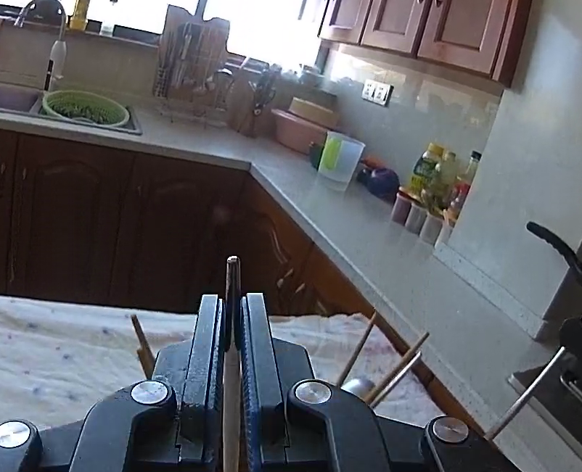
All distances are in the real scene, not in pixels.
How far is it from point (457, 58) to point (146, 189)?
96.4 cm

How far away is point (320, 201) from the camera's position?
122.5 cm

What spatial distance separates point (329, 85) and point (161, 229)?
1156 mm

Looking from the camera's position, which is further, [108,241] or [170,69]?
[170,69]

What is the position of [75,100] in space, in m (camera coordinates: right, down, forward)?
(-0.715, -0.450, 1.328)

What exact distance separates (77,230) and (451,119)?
1.257 meters

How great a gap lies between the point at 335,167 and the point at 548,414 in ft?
3.224

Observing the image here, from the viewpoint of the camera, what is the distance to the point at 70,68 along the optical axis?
4.846 ft

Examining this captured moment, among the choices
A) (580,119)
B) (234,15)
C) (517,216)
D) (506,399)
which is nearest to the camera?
(506,399)

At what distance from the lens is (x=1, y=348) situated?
43.7 centimetres

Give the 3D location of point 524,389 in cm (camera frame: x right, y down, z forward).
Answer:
(37.6, 24.8, 61.5)

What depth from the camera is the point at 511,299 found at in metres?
0.900

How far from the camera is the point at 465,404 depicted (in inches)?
23.76

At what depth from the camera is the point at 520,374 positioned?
65.1 cm

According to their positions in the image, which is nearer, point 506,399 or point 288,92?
point 506,399

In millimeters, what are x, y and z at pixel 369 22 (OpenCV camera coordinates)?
(276, -695, 1348)

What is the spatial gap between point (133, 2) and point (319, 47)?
921mm

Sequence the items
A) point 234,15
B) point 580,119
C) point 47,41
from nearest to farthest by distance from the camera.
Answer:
1. point 580,119
2. point 47,41
3. point 234,15

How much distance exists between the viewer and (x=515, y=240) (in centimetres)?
91.2

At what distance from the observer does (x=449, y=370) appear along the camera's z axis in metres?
0.644

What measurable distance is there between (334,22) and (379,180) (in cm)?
62.3

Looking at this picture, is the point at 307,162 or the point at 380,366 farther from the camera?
the point at 307,162

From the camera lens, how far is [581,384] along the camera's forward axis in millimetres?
641
